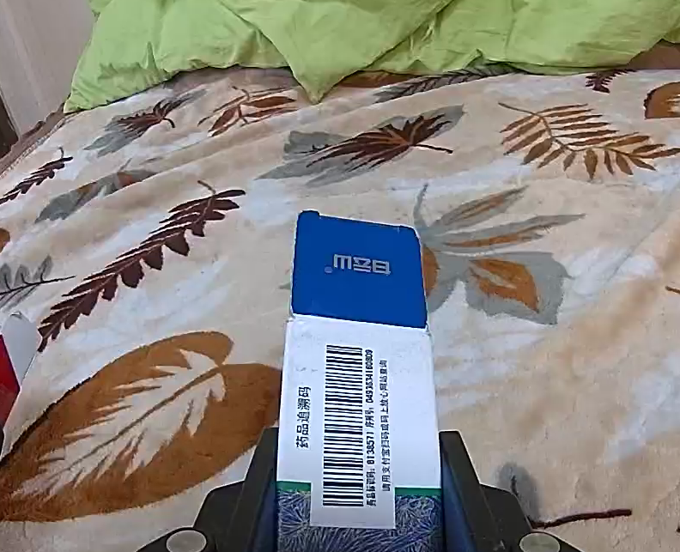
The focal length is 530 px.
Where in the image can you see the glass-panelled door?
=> not found
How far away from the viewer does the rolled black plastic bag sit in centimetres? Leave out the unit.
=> not in frame
